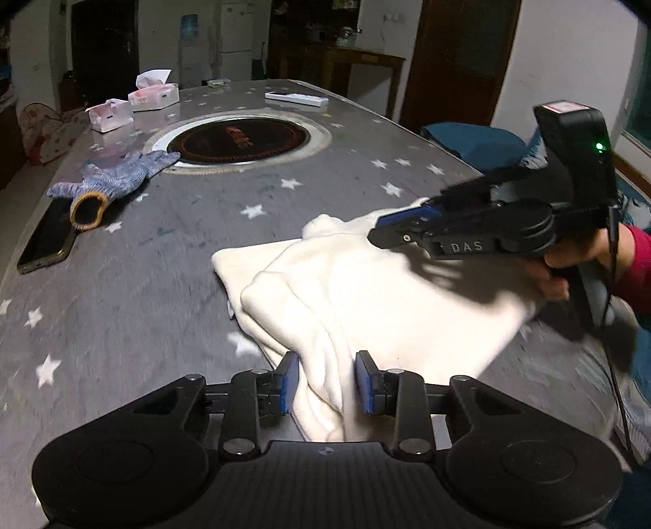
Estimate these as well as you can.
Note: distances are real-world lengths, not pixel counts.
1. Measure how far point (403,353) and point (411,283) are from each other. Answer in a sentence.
A straight line from point (403,353) to point (411,283) would be 60 mm long.
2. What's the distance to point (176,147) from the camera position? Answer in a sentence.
Point (176,147) appears at a camera distance of 412 mm.
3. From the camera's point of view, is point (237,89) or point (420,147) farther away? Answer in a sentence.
Of point (420,147) and point (237,89), the more remote from the camera is point (237,89).
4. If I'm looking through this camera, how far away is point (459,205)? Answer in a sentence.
Point (459,205) appears at a camera distance of 234 mm.
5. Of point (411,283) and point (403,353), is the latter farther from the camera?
nope
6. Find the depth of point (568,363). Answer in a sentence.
In camera coordinates, point (568,363) has a depth of 196 mm.
